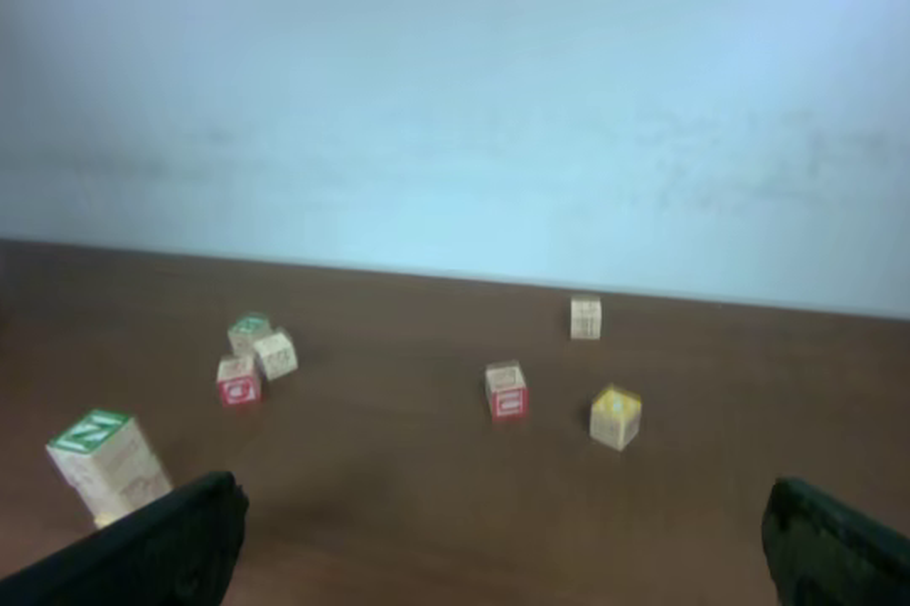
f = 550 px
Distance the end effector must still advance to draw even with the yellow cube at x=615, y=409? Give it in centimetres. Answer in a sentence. Only counting the approach direction, the yellow cube at x=615, y=409 is forward of the fingertip plane by 29 cm.
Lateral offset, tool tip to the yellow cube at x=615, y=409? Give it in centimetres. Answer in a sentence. To be in line with the yellow cube at x=615, y=409, the fingertips should slide 9 cm to the right.
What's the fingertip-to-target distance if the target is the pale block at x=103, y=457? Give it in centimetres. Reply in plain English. Distance from the fingertips to the pale block at x=103, y=457: 29 cm.
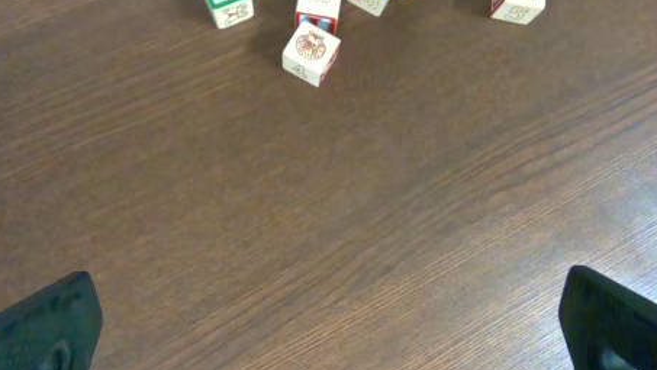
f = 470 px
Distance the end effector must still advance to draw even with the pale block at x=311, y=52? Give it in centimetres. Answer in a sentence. Only counting the approach direction, the pale block at x=311, y=52 is forward of the fingertip plane by 24 cm.
